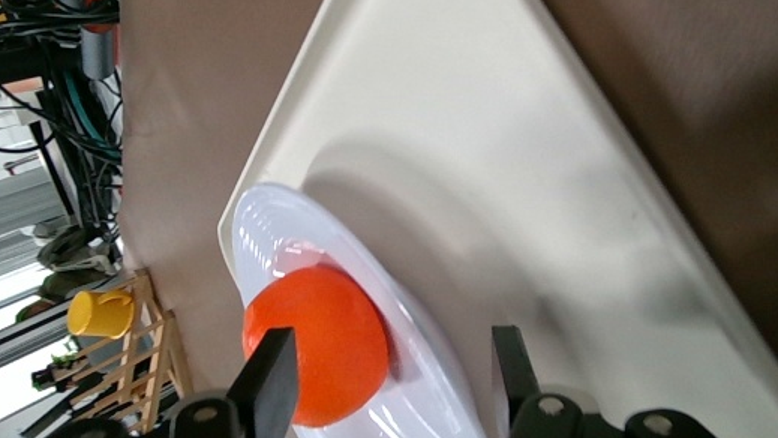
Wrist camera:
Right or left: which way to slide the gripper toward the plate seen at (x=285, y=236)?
left
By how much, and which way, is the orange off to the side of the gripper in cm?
left 3.3
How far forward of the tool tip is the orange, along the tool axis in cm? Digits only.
7.6
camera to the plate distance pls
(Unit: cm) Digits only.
28.1
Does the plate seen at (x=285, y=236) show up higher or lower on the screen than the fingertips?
higher
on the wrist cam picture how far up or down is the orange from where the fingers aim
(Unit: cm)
down 4.0
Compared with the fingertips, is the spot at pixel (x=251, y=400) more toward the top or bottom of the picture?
bottom
